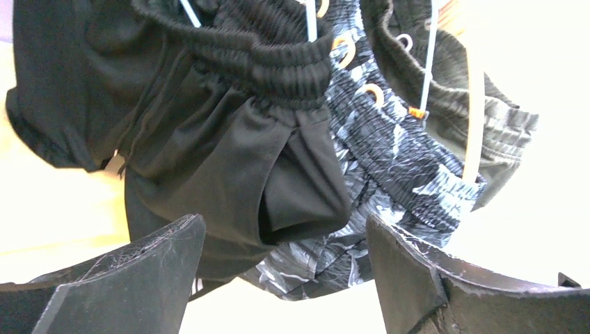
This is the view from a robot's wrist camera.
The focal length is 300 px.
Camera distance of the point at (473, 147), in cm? approx. 18.4 cm
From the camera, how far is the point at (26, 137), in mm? approx. 411 mm
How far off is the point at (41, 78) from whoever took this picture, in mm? approx. 378 mm
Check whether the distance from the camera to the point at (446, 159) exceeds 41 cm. no
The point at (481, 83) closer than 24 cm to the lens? yes
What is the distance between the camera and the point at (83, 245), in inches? approx. 16.1 in
